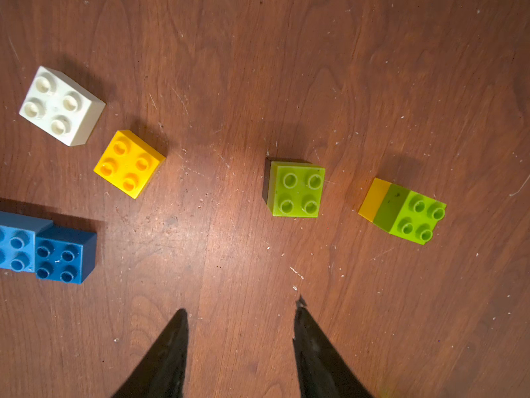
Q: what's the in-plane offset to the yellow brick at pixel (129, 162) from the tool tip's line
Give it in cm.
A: left by 7.9 centimetres, up by 4.2 centimetres
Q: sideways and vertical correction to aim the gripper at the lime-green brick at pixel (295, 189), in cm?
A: right by 2.9 centimetres, up by 2.9 centimetres
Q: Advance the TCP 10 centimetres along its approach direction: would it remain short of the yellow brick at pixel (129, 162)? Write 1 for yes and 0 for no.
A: 0
